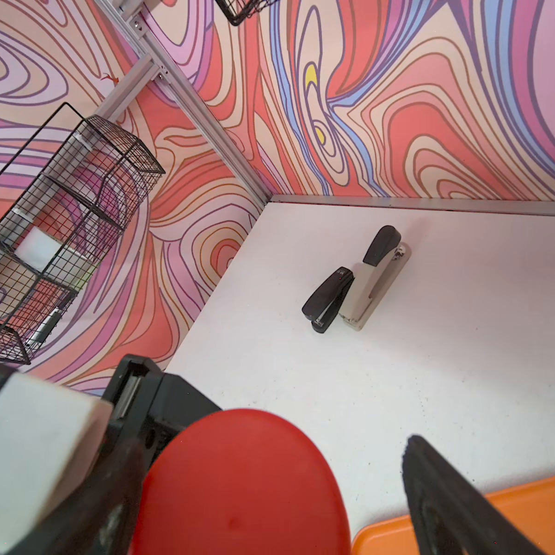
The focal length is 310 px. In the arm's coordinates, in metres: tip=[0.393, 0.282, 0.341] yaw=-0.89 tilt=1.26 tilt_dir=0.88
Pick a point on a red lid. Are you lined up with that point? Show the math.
Red lid: pixel (241, 479)
Going straight down, the gripper lands at: (284, 457)
Offset right in the image ≈ -0.010 m
Offset up in the image ≈ -0.006 m
Image right, in the arm's axes = (cos(yaw), sin(yaw)) = (cos(-0.89), sin(-0.89)) = (0.629, -0.777)
Image up, in the arm's axes = (-sin(yaw), cos(yaw)) = (0.777, 0.629)
Move = offset right × image right + offset up × image up = -0.010 × (0.629, -0.777) + (-0.006) × (0.777, 0.629) = (-0.011, 0.004) m
Target = tip + move = (0.393, 0.282) + (-0.011, 0.004) = (0.382, 0.286) m
Distance to move = √((-0.011)² + 0.004²) = 0.012 m
Lined up (within 0.02 m)? 0.012 < 0.02, so yes
